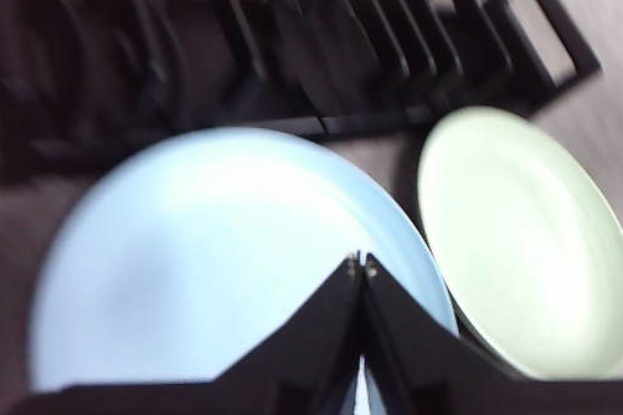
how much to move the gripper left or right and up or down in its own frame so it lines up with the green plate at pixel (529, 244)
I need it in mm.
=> To center the green plate at pixel (529, 244) on the tool axis, the gripper moves 124mm right and 133mm down.
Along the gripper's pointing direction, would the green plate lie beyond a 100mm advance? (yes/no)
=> Yes
